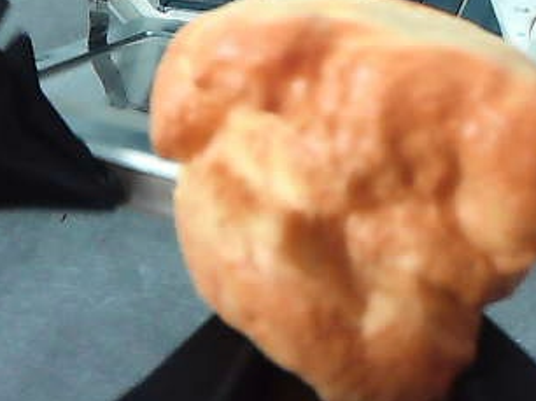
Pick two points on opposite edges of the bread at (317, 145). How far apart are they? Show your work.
Real size ≈ 4.6 cm
Opposite edges: (178, 35), (506, 295)
Apparent size = sqrt((506 - 178)^2 + (295 - 35)^2) = 419 px
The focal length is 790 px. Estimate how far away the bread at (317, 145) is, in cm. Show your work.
Distance = focal length * real size / apparent size = 790 * 4.6 / 419 = 8.7 cm
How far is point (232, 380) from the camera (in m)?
0.086
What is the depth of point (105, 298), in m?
0.476
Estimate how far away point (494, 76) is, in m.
0.084
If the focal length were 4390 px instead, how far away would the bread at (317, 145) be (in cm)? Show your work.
Distance = focal length * real size / apparent size = 4390 * 4.6 / 419 = 48.2 cm
